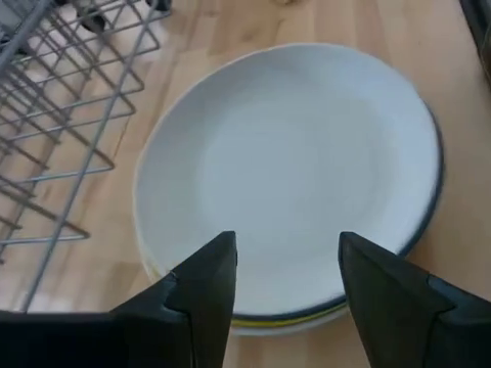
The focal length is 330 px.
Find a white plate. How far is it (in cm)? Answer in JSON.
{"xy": [293, 153], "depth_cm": 22.8}
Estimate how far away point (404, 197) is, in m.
0.173
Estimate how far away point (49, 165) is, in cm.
40.1
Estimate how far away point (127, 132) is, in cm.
38.3
